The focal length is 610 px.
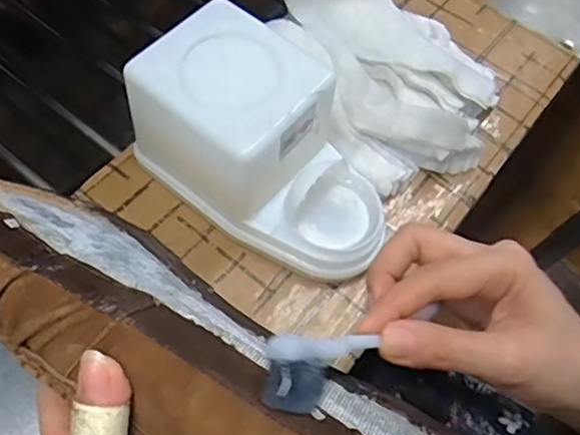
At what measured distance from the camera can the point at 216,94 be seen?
0.379 metres

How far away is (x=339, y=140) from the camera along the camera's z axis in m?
0.475

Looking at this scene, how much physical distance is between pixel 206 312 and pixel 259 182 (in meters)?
0.148

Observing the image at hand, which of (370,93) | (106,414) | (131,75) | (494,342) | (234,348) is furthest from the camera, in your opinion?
(370,93)

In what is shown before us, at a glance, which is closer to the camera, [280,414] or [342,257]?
[280,414]

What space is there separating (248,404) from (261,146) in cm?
17.9

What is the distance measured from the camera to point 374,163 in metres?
0.472

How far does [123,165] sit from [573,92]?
1509mm

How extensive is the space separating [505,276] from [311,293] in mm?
174

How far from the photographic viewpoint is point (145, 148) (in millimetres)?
449

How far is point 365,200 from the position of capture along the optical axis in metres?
0.438

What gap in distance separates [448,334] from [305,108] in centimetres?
17.2

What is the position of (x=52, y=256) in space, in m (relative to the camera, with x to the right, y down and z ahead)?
(-0.096, 0.015, 0.244)

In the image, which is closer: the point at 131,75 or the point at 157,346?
the point at 157,346

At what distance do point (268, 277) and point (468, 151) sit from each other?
183 millimetres

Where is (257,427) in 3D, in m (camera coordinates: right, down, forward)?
(-0.012, 0.073, 0.216)

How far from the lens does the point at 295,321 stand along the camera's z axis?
42.0 centimetres

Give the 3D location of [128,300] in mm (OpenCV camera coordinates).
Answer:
(-63, 32, 235)

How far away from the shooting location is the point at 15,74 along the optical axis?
0.579 m

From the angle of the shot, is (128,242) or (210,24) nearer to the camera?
(128,242)

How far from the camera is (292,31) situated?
490mm

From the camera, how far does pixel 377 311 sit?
27.8cm

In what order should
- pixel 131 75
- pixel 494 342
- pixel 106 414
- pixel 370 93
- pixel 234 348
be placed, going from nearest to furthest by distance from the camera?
1. pixel 106 414
2. pixel 234 348
3. pixel 494 342
4. pixel 131 75
5. pixel 370 93
